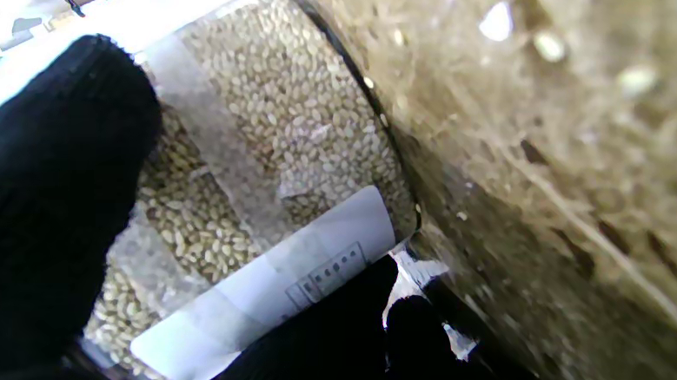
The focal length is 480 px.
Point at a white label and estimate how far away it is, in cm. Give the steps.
Position in the image: (192, 344)
Endpoints: (155, 370), (388, 216)
Apparent size = sqrt((388 - 155)**2 + (370 - 216)**2) = 279 px
Physical size ~ 6.1 cm
Distance from the camera = focal length * physical size / apparent size = 480 * 6.1 / 279 = 10.5 cm
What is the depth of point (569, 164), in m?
0.054
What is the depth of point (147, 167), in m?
0.094
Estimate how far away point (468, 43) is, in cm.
6.0
